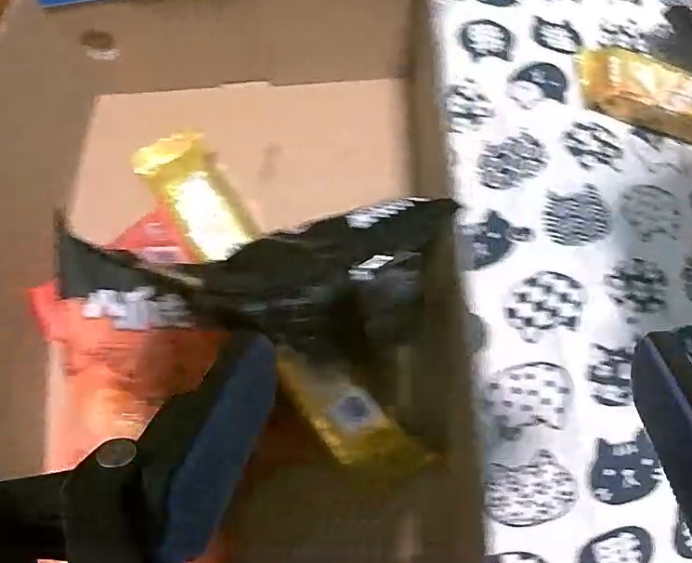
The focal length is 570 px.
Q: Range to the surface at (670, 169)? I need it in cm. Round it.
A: Around 30 centimeters
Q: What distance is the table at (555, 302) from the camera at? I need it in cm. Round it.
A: Around 27 centimeters
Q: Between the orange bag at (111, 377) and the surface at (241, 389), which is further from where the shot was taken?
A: The orange bag at (111, 377)
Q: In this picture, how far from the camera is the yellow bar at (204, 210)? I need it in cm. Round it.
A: Around 29 centimeters
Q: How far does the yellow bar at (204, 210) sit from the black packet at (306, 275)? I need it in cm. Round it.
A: Around 12 centimeters
